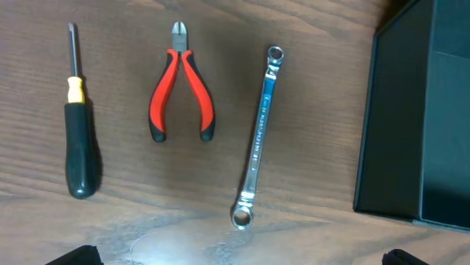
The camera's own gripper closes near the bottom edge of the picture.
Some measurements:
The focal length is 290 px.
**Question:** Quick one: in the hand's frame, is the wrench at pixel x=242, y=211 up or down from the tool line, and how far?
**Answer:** Down: 7.6 cm

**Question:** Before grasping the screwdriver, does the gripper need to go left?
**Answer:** Yep

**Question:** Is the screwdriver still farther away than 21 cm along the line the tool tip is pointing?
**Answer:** Nope

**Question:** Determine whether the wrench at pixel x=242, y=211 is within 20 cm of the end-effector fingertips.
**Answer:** Yep

